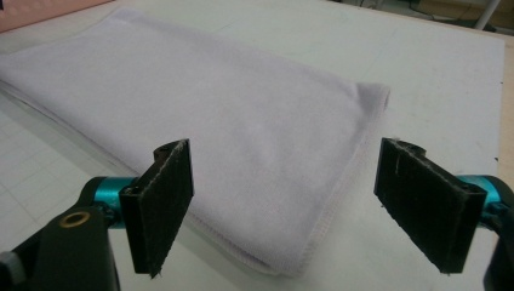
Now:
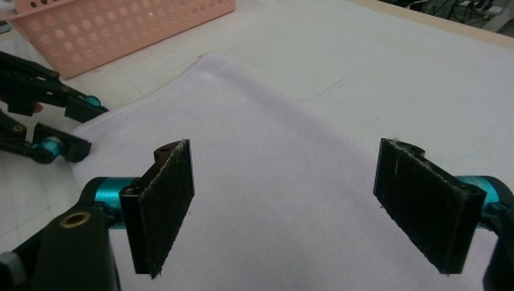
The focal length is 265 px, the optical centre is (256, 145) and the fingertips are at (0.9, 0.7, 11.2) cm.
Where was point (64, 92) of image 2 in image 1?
out of view
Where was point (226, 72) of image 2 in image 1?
[138, 19]
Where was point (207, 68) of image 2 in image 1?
[122, 16]
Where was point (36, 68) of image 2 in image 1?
out of view
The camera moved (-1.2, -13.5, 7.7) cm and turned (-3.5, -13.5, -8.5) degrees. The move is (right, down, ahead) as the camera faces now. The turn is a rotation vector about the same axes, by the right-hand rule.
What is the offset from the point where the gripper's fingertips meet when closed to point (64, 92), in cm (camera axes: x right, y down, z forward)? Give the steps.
In image 1: out of view, so can't triangulate
Depth ≈ 24.5 cm
Right of the camera ≈ -18.0 cm
Down from the camera ≈ -4.9 cm
Offset = (right, down, depth) - fingertips = (-18.0, -4.9, 24.5) - (0.9, 0.7, 11.2) = (-18.9, -5.6, 13.3) cm
Between the fingers? no
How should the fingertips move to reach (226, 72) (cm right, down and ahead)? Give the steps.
In image 1: (138, 19)
Lens distortion: small
With the camera's turn undone = (138, 19) rotated by (3.5, 13.5, 8.5) degrees = (224, -4)
Parallax in y = -4 - 72 = -76 px
Pixels from centre = -4 - 145 = -149 px
Depth = (focal length × move down - pixels from centre × move ahead) / parallax = (265 × (-13.5) - (-149) × 7.7) / (-76) = (-3577.5 - (-1147.3)) / (-76) = -2430.2 / (-76) = 32.0 cm
Right of the camera = (x - centre x) × depth / focal length = (226 - 256) × 32.0 / 265 = -3.6 cm
Down from the camera = (y - centre y) × depth / focal length = (72 - 145) × 32.0 / 265 = -8.8 cm
Offset = (right, down, depth) - fingertips = (-3.6, -8.8, 32.0) - (0.9, 0.7, 11.2) = (-4.5, -9.5, 20.8) cm
Between the fingers? no
